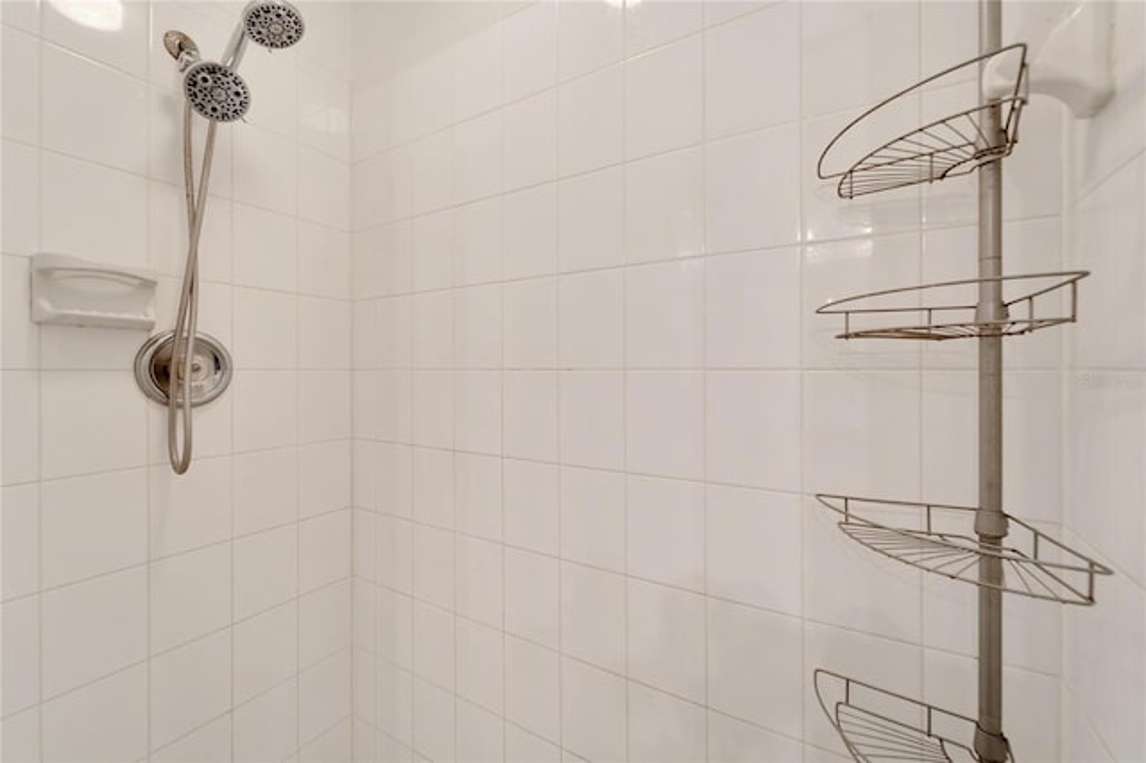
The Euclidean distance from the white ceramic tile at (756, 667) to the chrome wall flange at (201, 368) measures 1071 mm.
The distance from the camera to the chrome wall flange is 1090 mm.
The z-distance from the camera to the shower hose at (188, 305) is 1029 mm.
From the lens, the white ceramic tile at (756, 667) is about 889 mm away.
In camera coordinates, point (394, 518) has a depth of 1305 mm.
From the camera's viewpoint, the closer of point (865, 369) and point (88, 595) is point (865, 369).
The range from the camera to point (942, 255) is 773 mm.
